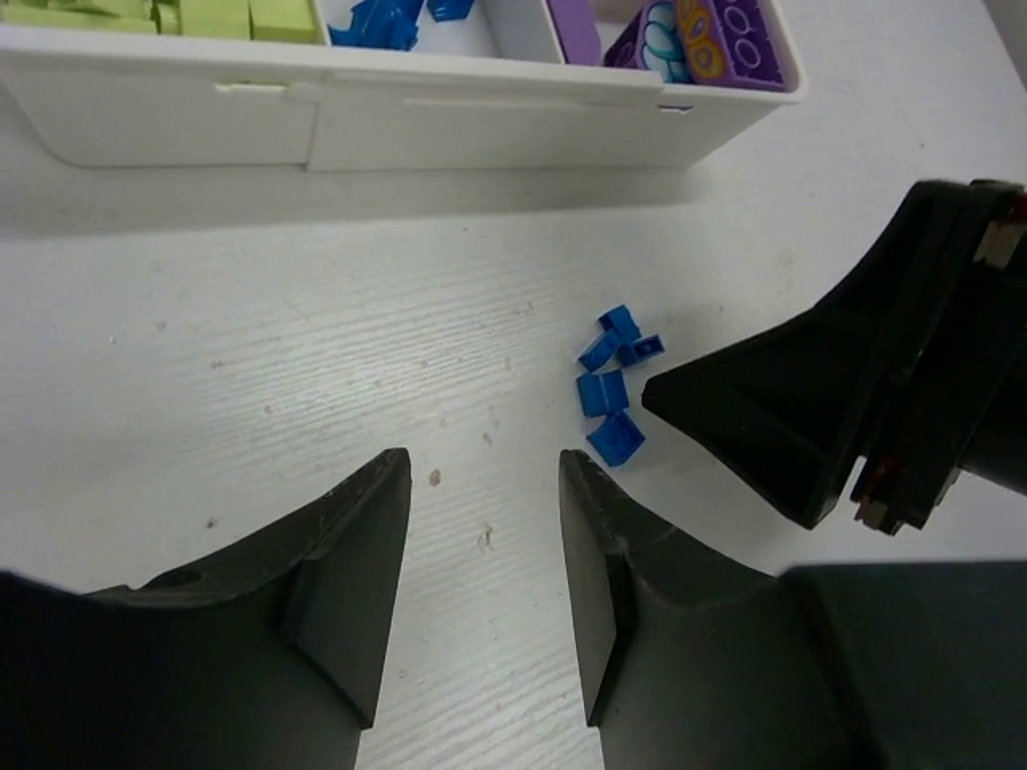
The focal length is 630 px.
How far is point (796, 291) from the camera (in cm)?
31.8
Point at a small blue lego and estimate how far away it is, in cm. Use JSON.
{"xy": [618, 437], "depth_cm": 24.3}
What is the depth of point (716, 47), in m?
0.251
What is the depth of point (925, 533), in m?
0.313
